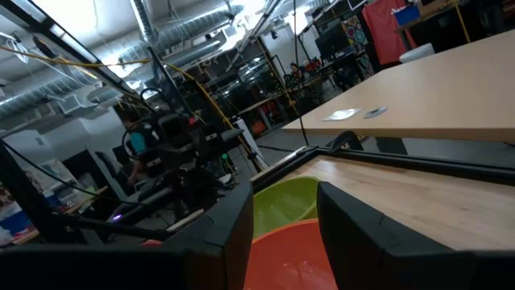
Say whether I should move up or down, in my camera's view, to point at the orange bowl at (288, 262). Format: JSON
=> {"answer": "down"}
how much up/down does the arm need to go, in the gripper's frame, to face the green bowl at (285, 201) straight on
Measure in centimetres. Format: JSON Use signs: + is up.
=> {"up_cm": -21.8}
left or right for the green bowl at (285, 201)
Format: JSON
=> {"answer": "right"}
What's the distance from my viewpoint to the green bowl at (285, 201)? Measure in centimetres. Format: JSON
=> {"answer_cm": 49.6}
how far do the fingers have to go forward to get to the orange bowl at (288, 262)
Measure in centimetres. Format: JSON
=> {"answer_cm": 16.1}
